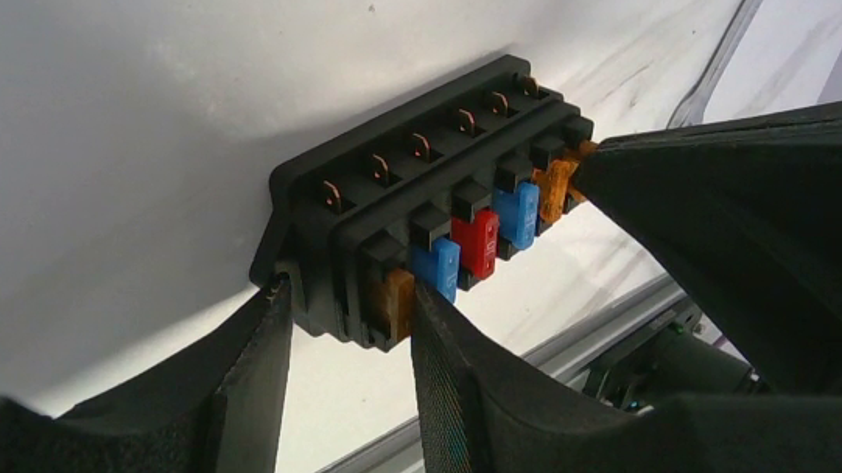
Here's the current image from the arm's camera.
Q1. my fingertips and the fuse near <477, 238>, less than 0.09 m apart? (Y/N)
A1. Y

